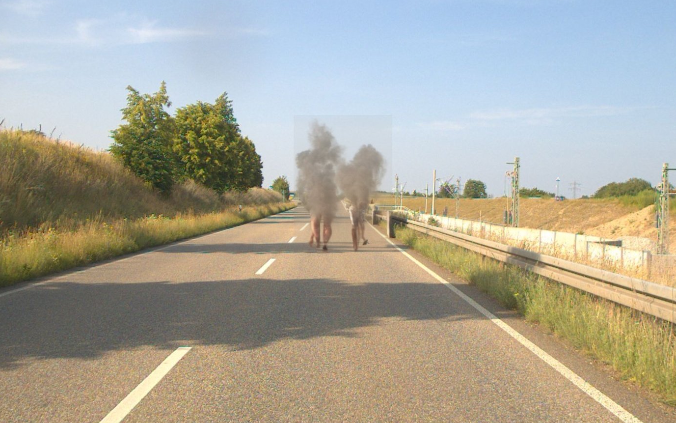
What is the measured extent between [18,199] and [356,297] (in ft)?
54.3

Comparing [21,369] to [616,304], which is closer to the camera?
[21,369]

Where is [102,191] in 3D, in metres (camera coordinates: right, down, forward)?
(-10.25, -0.84, 34.62)

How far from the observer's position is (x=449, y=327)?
9699 millimetres

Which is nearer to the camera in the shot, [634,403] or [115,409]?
[115,409]

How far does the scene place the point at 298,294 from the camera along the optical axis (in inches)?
507

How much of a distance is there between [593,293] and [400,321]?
94.9 inches

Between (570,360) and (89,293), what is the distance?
807 centimetres

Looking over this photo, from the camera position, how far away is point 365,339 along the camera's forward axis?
883 cm

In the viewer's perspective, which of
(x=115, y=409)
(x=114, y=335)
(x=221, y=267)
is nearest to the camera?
(x=115, y=409)

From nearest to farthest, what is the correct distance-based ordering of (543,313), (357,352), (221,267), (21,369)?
(21,369)
(357,352)
(543,313)
(221,267)

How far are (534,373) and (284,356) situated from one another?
2379mm

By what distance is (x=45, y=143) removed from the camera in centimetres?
3613

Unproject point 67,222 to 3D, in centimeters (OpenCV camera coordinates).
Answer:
(-858, 34, 2530)

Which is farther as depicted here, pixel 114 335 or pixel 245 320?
pixel 245 320

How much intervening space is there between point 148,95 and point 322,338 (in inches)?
1639

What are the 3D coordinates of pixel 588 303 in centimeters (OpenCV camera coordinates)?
(310, 108, 975)

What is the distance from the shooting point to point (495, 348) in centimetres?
841

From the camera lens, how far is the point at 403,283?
1475cm

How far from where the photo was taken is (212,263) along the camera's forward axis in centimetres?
1880

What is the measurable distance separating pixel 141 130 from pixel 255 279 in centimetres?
3431

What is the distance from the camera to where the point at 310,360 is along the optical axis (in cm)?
761

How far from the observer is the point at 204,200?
60.3 m
